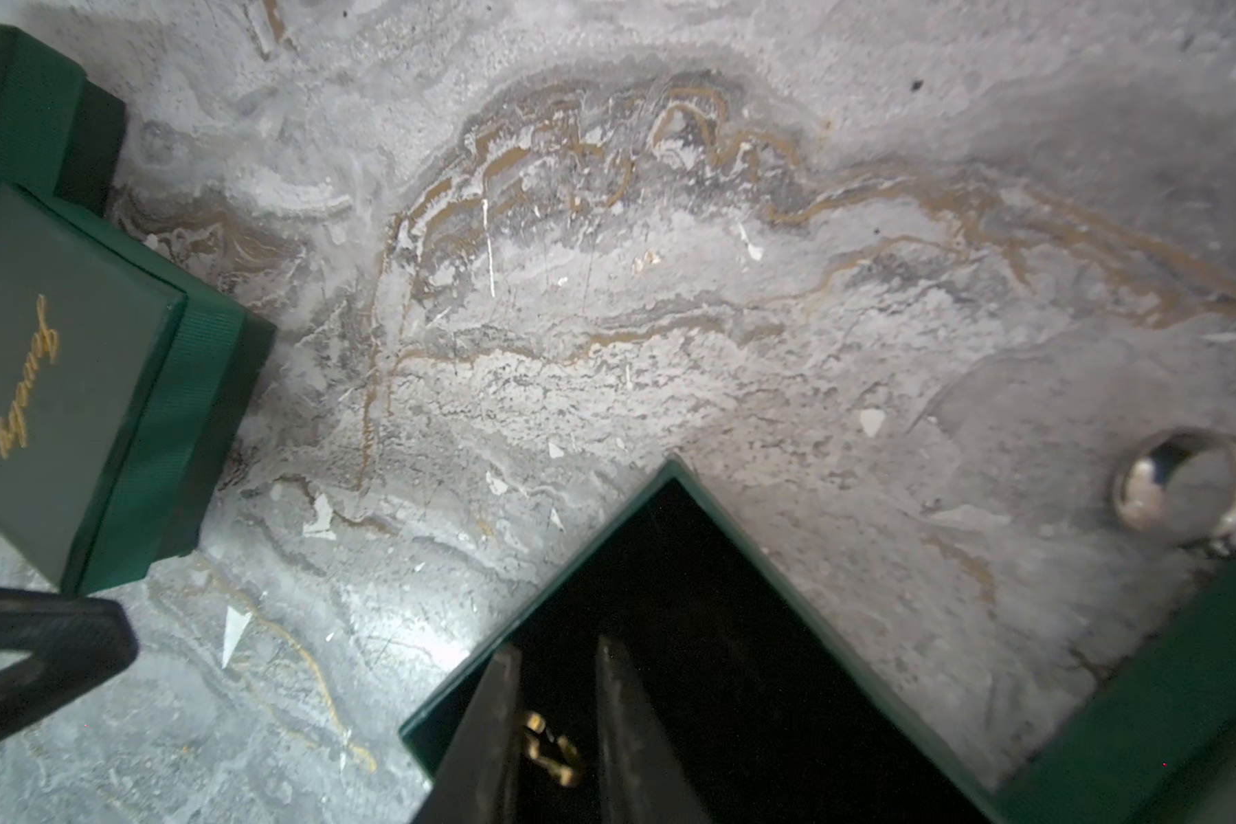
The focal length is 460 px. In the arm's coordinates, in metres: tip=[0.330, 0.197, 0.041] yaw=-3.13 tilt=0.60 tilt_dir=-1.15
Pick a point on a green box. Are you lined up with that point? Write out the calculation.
Green box: at (97, 367)
Where the gripper would land if lowered vertically: (595, 617)
Offset right in the image: about -0.129 m
Offset up in the image: about 0.062 m
Image right, in the arm's axes = (cos(yaw), sin(yaw)) = (cos(-3.13), sin(-3.13)) = (-1.000, -0.012)
Image up, in the arm's axes = (-sin(yaw), cos(yaw)) = (0.012, -1.000)
Move = offset right * image right + offset up * image up = -0.129 * (-1.000, -0.012) + 0.062 * (0.012, -1.000) = (0.130, -0.060) m
Goal = tip + move = (0.330, 0.197) + (0.130, -0.060) = (0.460, 0.137) m
Distance to move = sqrt(0.130^2 + (-0.060)^2) = 0.143 m
Lined up (within 0.02 m)? 0.143 >= 0.02, so no
